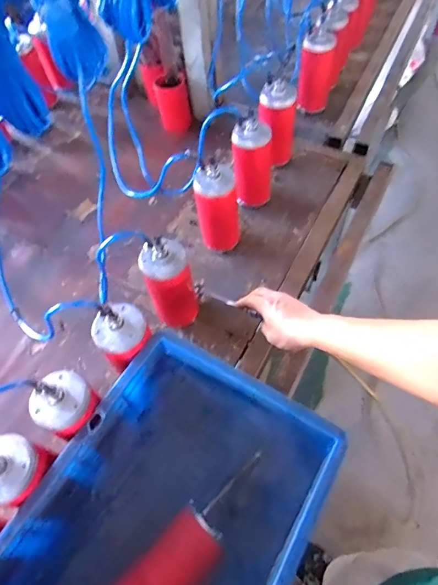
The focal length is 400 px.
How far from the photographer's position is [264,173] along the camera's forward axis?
0.814m

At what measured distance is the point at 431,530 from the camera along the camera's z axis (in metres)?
1.135

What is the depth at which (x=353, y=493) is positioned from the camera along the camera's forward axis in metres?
1.177

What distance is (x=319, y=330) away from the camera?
1.755 ft

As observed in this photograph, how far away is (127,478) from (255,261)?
458 mm

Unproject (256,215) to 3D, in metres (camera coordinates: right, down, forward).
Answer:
(0.083, -0.169, 0.875)

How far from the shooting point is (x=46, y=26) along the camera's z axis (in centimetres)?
95.5

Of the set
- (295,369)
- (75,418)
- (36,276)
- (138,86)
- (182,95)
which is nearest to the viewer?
(75,418)

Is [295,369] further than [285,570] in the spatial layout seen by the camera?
Yes

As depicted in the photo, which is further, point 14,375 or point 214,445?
point 14,375

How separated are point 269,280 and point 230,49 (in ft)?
2.086

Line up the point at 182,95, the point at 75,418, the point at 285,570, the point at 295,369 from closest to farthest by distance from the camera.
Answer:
the point at 285,570 < the point at 75,418 < the point at 295,369 < the point at 182,95

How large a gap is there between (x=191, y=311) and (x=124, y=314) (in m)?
0.173

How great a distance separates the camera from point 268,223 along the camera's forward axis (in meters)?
0.864

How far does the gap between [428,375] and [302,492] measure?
23.0 centimetres

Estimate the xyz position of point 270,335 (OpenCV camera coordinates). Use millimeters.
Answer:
(78, 64, 601)

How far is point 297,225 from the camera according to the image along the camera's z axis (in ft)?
2.827

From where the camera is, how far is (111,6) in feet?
2.059

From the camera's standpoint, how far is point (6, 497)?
44.7 cm

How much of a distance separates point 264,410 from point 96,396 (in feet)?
0.779

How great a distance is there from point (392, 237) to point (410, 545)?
1275mm

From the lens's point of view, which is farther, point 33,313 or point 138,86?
point 138,86

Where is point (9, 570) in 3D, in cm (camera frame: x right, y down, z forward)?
(-24.4, 32.3, 46.3)
